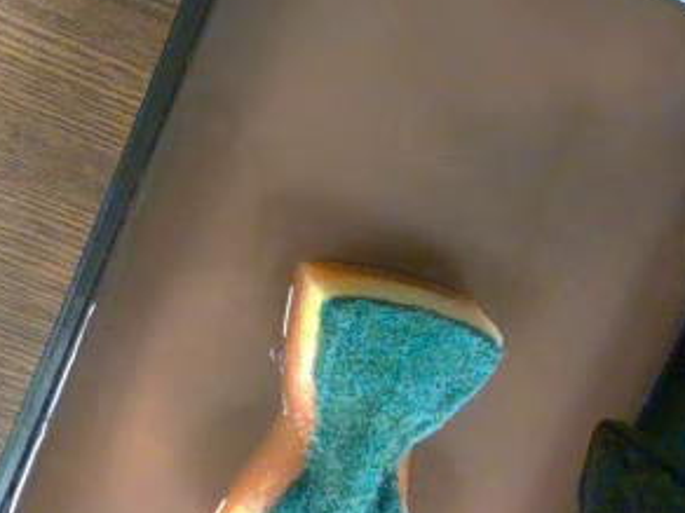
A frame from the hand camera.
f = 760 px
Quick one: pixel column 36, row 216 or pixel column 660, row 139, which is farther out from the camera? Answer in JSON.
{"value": "pixel column 660, row 139"}
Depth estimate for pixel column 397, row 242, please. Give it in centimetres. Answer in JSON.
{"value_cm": 23.0}
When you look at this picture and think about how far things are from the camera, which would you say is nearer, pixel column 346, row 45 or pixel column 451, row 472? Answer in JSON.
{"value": "pixel column 346, row 45"}
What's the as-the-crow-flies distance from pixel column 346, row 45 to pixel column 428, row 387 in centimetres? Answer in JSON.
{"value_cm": 9.6}
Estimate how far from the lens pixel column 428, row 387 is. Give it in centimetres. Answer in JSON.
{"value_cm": 21.2}
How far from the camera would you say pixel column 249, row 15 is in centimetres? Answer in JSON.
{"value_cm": 20.4}
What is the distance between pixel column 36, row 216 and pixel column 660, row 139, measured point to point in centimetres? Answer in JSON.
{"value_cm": 18.5}
